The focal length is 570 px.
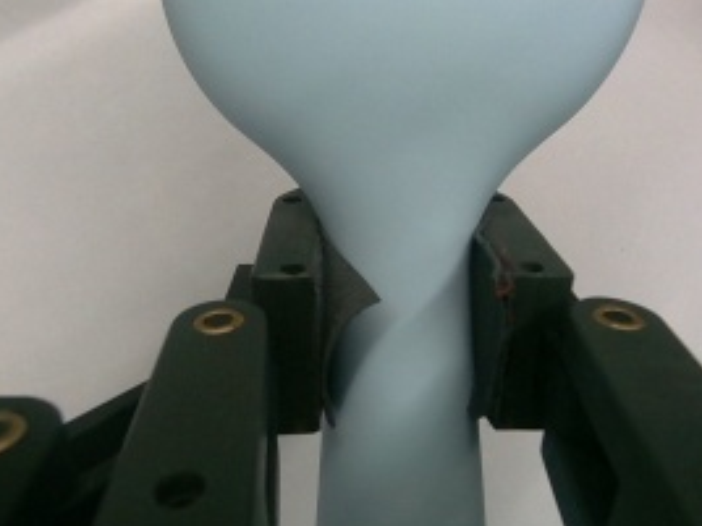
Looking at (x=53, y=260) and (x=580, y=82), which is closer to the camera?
(x=580, y=82)

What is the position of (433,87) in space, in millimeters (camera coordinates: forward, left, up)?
(73, -11, 23)

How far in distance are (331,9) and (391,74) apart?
11 millimetres

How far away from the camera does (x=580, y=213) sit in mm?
187

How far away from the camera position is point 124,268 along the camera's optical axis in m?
0.161

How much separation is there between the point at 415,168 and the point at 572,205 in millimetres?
126

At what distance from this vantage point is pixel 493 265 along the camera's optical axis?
79 mm

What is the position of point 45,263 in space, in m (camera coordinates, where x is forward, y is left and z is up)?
(0.159, 0.085, 0.000)

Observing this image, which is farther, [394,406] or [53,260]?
[53,260]

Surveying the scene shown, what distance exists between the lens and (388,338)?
0.284 feet

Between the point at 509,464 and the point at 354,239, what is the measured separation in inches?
3.68

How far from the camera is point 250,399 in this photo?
6.1 cm

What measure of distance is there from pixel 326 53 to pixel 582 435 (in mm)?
58

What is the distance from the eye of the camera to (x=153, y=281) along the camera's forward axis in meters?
0.160

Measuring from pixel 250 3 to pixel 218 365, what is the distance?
44 mm

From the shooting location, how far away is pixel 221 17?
72 mm

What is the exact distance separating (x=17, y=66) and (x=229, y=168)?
0.079 metres

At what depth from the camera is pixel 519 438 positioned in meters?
0.153

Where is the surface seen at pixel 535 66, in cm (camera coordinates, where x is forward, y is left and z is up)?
(7.2, -2.4, 2.5)

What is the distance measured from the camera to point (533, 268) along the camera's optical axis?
77 mm
